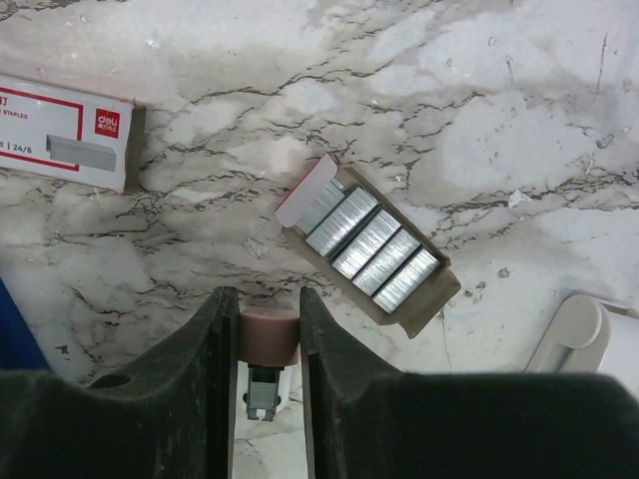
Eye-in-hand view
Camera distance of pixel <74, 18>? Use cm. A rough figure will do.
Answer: 17 cm.
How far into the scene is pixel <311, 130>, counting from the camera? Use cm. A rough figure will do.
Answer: 19 cm.
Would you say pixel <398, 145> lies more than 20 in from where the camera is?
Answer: No.
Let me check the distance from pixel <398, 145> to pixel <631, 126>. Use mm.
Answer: 103 mm.
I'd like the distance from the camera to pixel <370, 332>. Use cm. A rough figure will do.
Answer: 22 cm.
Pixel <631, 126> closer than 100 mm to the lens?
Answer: No.
